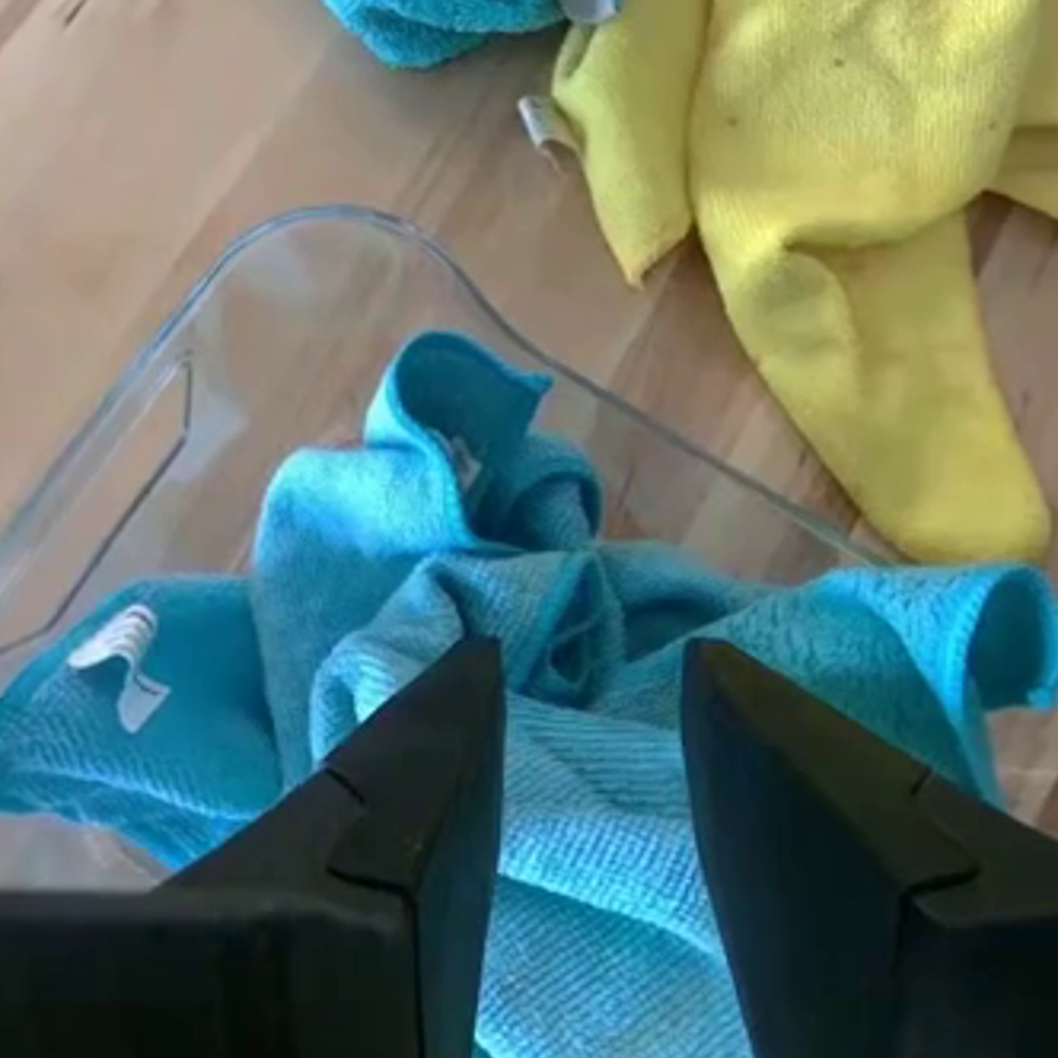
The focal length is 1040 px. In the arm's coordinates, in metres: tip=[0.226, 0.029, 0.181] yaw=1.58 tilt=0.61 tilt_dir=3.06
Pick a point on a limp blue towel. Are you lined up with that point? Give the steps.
Limp blue towel: at (428, 546)
Where the gripper would land if lowered vertically: (527, 736)
Offset right in the image ≈ -0.022 m
Offset up in the image ≈ 0.042 m
Image right, in the arm's axes = (cos(yaw), sin(yaw)) = (cos(1.58), sin(1.58)) = (-0.009, 1.000)
Image up, in the arm's axes = (-sin(yaw), cos(yaw)) = (-1.000, -0.009)
Move = offset right × image right + offset up × image up = -0.022 × (-0.009, 1.000) + 0.042 × (-1.000, -0.009) = (-0.042, -0.022) m
Goal = tip + move = (0.226, 0.029) + (-0.042, -0.022) = (0.184, 0.007) m
Distance to move = √((-0.042)² + (-0.022)²) = 0.047 m
Lined up (within 0.02 m)? 0.047 ≥ 0.02, so no
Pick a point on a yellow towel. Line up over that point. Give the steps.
Yellow towel: at (833, 78)
Where the gripper would land if lowered vertically: (527, 736)
Offset right in the image ≈ 0.099 m
Offset up in the image ≈ 0.200 m
Image right, in the arm's axes = (cos(yaw), sin(yaw)) = (cos(1.58), sin(1.58)) = (-0.009, 1.000)
Image up, in the arm's axes = (-sin(yaw), cos(yaw)) = (-1.000, -0.009)
Move = offset right × image right + offset up × image up = 0.099 × (-0.009, 1.000) + 0.200 × (-1.000, -0.009) = (-0.201, 0.097) m
Goal = tip + move = (0.226, 0.029) + (-0.201, 0.097) = (0.025, 0.126) m
Distance to move = √((-0.201)² + 0.097²) = 0.223 m
Lined up before moving (within 0.02 m)? 0.223 ≥ 0.02, so no
